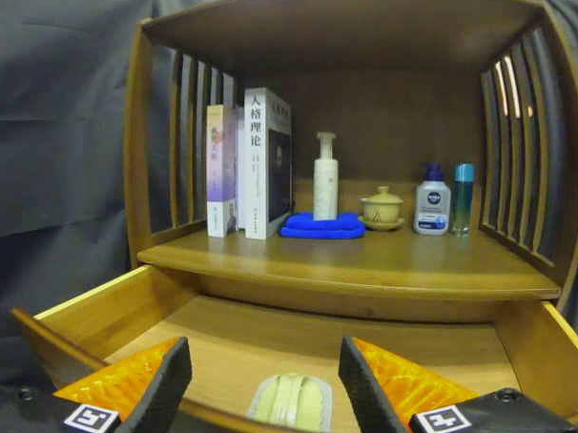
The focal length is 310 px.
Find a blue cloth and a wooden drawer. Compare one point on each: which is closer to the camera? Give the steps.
Blue cloth: at (331, 229), depth ~ 48.9 cm
Wooden drawer: at (492, 343), depth ~ 29.1 cm
Depths: 29.1 < 48.9
Closer: wooden drawer
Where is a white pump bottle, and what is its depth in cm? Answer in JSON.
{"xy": [323, 165], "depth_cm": 53.6}
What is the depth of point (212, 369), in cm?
30.3
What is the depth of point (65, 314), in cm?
26.0
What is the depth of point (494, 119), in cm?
44.2
